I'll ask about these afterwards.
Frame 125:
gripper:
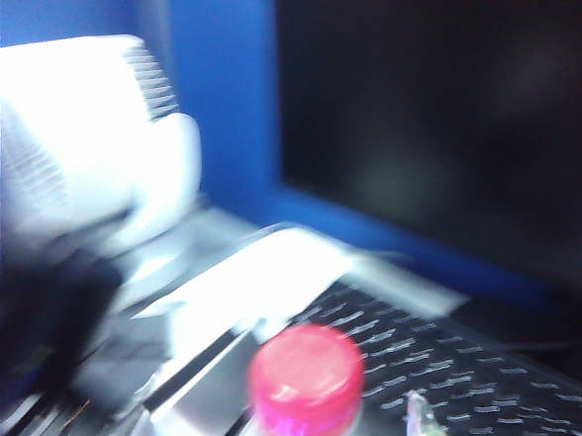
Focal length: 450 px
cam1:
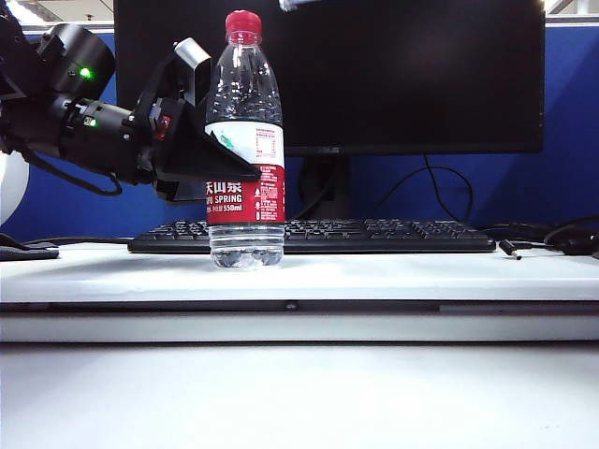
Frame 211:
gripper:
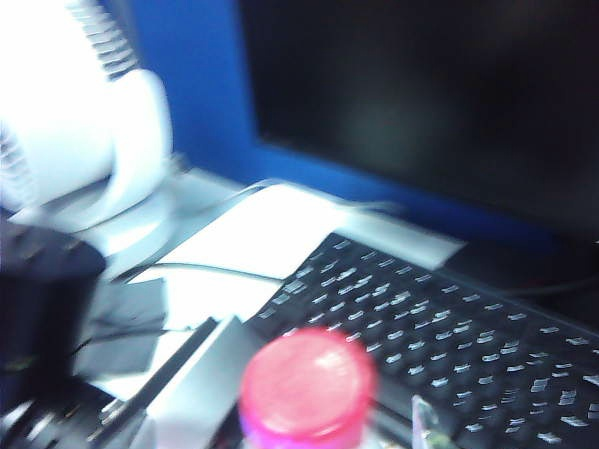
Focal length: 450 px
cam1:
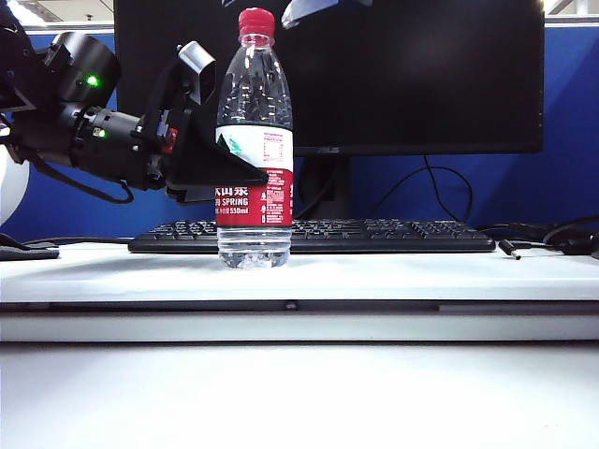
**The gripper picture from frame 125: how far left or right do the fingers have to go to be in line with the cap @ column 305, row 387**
Close to 0.003m right.

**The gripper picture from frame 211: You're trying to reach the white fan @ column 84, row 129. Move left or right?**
Looks like left.

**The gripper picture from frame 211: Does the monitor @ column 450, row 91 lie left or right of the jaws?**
Right, judging by the image.

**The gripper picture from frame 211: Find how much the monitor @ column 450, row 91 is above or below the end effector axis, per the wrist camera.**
About 0.010m up.

